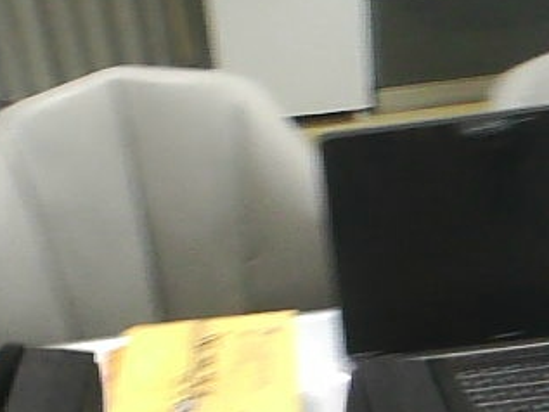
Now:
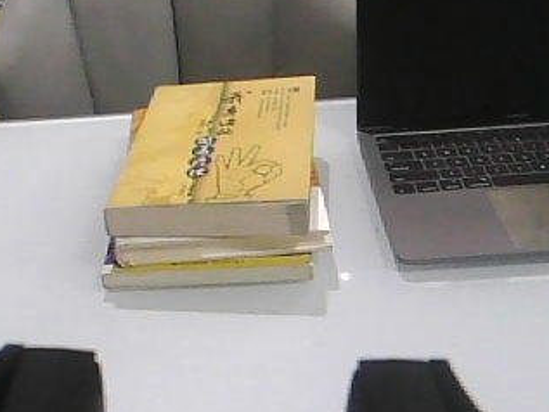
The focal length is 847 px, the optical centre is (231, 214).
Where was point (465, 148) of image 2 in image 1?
[457, 379]
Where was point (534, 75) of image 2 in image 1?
[518, 293]
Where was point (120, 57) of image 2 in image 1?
[89, 255]
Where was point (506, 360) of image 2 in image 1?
out of view
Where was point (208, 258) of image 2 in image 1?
out of view
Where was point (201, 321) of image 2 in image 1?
out of view
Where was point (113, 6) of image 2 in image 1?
[80, 205]
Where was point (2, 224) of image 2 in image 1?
out of view
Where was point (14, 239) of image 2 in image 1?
out of view
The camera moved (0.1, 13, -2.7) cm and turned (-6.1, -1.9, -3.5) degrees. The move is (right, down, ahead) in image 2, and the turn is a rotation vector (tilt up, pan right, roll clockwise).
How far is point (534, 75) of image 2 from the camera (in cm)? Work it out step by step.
Same point in image 1: (518, 293)
Lens distortion: small
Without the rotation = (518, 293) rotated by (6.1, 1.9, 3.5) degrees = (545, 221)
Disparity in y = 221 - 75 = 146 px
Pixels from centre = 221 - 214 = 7 px
Depth = (focal length * move down - pixels from centre * move ahead) / disparity = (847 * 13 - 7 * (-2.7)) / 146 = (11011 - (-18.9)) / 146 = 11029.9 / 146 = 75.5 cm
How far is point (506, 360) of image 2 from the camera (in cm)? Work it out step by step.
Same point in image 1: out of view, so can't triangulate
Estimated depth: about 52.8 cm
